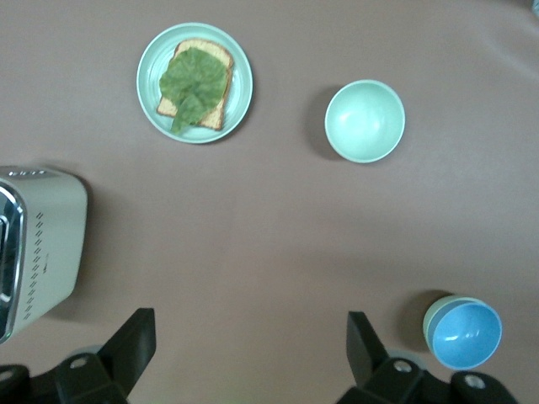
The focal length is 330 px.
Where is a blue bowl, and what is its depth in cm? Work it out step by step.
Location: (463, 332)
Edge pixels: (436, 358), (488, 306)
Apparent size = √((488 − 436)² + (358 − 306)²) = 74 px
Actual size ≈ 13.5 cm
Distance from the camera = focal length × actual size ÷ apparent size = 330 × 13.5 ÷ 74 = 60.2 cm
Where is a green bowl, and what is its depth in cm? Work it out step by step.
Location: (365, 118)
Edge pixels: (365, 80), (365, 162)
Apparent size = 162 − 80 = 82 px
Actual size ≈ 13.7 cm
Distance from the camera = focal length × actual size ÷ apparent size = 330 × 13.7 ÷ 82 = 55.1 cm
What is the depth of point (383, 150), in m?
0.563
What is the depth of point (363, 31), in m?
0.577
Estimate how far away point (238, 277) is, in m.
0.637
